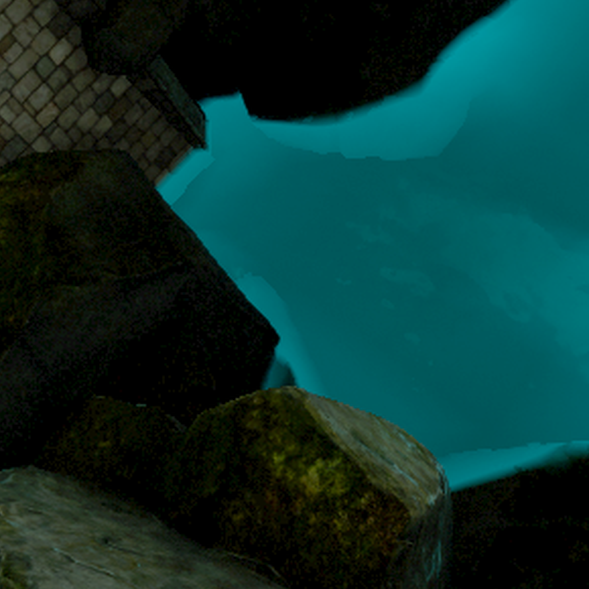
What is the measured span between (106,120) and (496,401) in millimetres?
8121

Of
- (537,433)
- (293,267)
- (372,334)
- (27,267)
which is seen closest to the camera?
(27,267)

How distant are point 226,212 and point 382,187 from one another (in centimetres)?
332

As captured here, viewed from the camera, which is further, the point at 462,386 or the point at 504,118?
the point at 504,118

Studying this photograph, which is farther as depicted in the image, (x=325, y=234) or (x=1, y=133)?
(x=325, y=234)

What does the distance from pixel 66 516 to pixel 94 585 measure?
52.9 inches

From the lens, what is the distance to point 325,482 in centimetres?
557

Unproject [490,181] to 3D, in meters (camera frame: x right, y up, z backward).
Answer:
(3.71, 2.35, -13.78)

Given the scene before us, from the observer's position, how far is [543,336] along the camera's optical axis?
1195 cm

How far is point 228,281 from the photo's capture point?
1014 cm

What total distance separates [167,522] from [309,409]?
1648 mm

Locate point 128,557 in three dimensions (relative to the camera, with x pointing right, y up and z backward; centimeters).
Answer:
(-125, -187, -495)

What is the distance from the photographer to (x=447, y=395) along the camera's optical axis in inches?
491

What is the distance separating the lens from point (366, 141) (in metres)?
12.8

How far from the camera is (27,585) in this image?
387 cm

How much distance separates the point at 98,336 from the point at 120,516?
2.54 metres

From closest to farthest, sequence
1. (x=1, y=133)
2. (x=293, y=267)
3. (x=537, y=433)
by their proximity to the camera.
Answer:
1. (x=1, y=133)
2. (x=537, y=433)
3. (x=293, y=267)

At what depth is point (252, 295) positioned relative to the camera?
12.1 meters

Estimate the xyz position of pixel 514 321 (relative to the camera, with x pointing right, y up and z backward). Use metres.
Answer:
(3.51, -0.31, -12.23)

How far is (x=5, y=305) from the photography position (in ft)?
23.3

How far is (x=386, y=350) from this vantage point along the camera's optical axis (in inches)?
507

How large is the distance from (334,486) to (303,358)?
636cm
